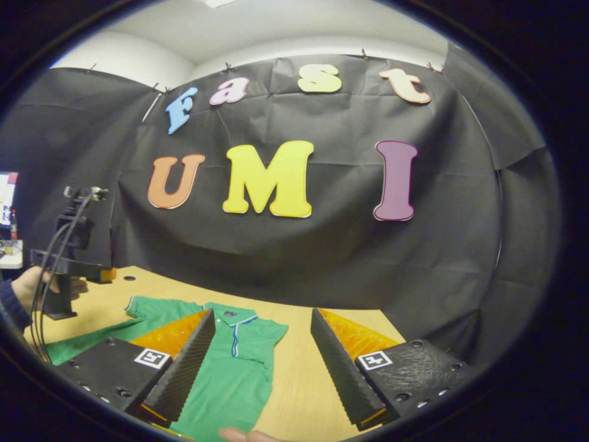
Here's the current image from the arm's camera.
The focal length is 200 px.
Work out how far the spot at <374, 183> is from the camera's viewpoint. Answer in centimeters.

roughly 59.5 centimeters

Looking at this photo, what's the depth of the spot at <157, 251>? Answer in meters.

roughly 0.769 meters

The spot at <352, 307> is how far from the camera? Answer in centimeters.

roughly 64.6 centimeters

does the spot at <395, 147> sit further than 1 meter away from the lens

nope

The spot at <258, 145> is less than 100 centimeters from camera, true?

yep

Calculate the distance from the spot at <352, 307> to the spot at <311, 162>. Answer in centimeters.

roughly 61.8 centimeters

